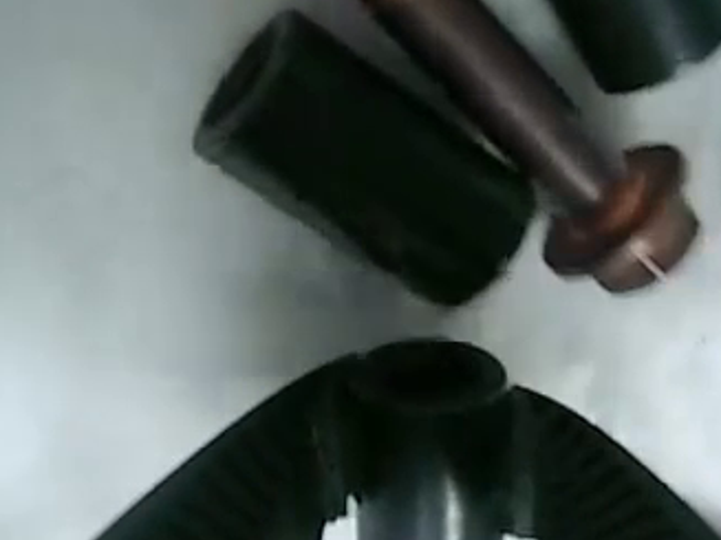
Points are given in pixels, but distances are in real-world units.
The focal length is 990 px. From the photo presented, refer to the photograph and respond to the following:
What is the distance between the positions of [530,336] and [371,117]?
1.79 inches

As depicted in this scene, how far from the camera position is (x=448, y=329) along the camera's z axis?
0.419ft

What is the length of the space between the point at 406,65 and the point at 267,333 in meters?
0.036

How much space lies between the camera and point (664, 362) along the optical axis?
13.9cm

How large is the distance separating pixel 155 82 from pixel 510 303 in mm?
52

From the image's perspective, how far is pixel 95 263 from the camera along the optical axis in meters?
0.112

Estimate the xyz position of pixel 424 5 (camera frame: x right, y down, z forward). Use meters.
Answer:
(0.006, -0.027, 0.100)

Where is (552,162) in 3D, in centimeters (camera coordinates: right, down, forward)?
(2.1, -1.2, 10.9)

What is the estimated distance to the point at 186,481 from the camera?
105mm

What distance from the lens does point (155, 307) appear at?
0.116 metres

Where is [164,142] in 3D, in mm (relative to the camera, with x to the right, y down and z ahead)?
(-21, -14, 109)

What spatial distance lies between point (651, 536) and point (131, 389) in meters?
0.061

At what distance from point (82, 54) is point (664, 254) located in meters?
0.067

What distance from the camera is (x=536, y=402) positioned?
0.121 meters

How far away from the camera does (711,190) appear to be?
129 millimetres

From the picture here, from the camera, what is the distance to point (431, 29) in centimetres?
10.2

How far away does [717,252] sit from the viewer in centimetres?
13.4

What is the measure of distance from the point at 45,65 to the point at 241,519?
0.049 m
